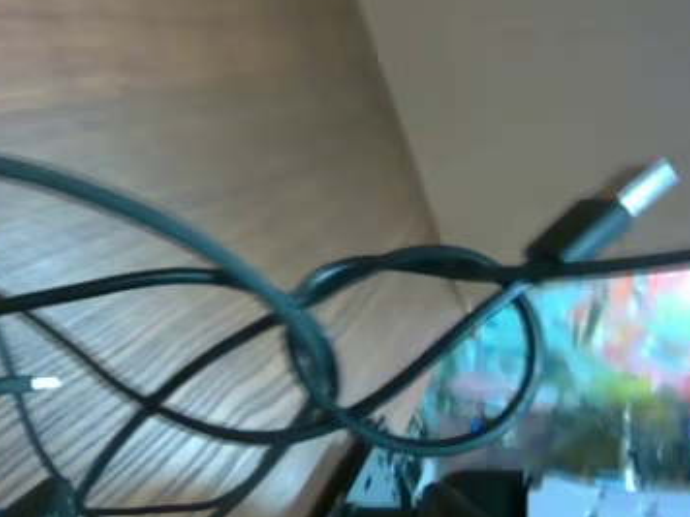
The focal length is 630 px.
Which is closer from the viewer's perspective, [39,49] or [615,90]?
[39,49]

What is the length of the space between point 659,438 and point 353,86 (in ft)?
6.731

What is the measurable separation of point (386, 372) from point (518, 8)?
469mm

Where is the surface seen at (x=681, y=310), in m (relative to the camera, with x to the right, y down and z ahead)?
(1.114, 0.180, 2.268)

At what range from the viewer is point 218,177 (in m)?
0.484

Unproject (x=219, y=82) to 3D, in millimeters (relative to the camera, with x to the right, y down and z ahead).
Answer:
(-104, -146, 518)

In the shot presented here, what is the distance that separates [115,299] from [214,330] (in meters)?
0.091

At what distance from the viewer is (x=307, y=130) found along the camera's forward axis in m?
0.640

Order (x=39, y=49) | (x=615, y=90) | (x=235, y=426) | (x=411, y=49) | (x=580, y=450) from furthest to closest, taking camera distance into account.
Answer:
(x=580, y=450) → (x=411, y=49) → (x=615, y=90) → (x=235, y=426) → (x=39, y=49)

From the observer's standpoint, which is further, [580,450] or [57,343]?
[580,450]

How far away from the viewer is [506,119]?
848mm

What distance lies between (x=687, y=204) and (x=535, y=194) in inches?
6.61

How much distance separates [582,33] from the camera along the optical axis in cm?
79.0

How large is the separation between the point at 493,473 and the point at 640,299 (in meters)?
2.089

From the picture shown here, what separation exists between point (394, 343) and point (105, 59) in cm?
43.1

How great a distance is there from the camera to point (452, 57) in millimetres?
844

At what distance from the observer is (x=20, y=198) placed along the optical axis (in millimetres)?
318

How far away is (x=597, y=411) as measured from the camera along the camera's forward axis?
2.450 meters

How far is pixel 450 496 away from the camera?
8.7cm

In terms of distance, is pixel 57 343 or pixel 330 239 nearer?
pixel 57 343

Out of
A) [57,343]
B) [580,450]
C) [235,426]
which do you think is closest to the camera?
[57,343]

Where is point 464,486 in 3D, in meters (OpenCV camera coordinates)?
(0.077, 0.151, 0.421)

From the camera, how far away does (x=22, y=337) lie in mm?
298
